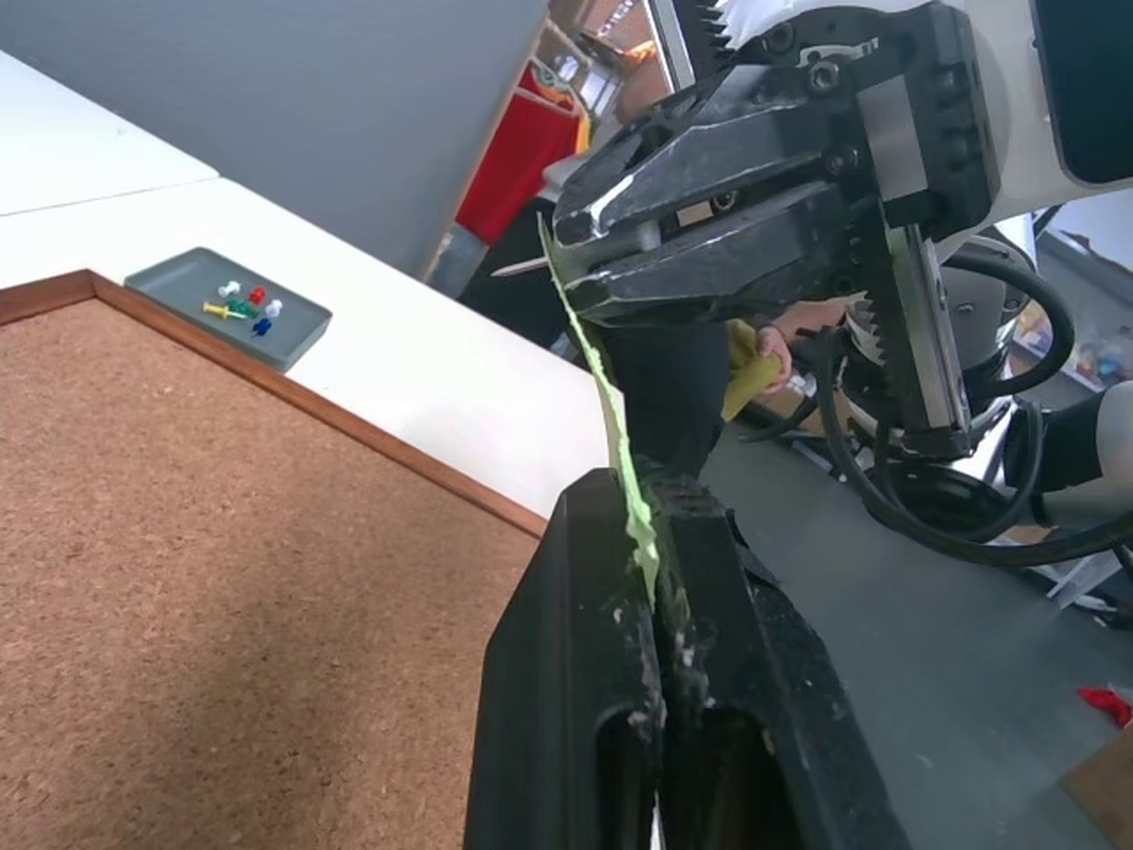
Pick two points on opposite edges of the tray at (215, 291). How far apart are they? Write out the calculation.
Physical size ≈ 9.6 cm
Opposite edges: (161, 262), (312, 345)
Size in pixels = √((312 - 161)² + (345 - 262)²) = 172 px
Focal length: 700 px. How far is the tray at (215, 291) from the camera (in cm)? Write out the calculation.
Depth = focal length × physical size / size in pixels = 700 × 9.6 / 172 = 39.1 cm
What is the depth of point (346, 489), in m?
0.309
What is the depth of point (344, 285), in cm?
54.1
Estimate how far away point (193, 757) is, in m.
0.184
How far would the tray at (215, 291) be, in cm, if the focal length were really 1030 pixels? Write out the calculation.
Depth = focal length × physical size / size in pixels = 1030 × 9.6 / 172 = 57.5 cm
